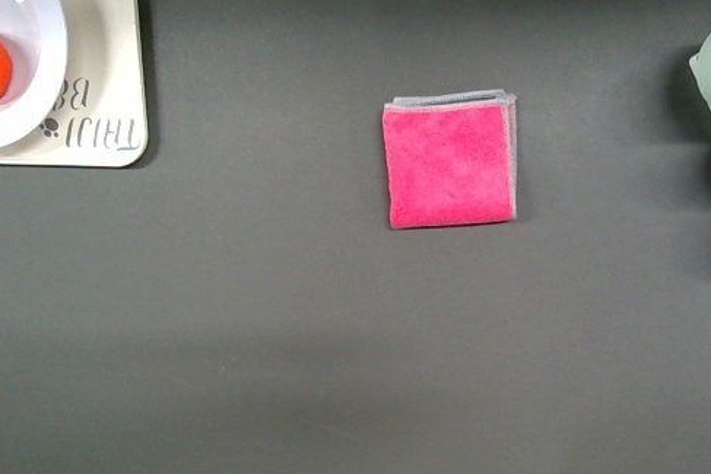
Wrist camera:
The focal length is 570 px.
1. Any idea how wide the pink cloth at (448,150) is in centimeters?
12.0 centimeters
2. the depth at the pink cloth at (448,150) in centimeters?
52.9 centimeters
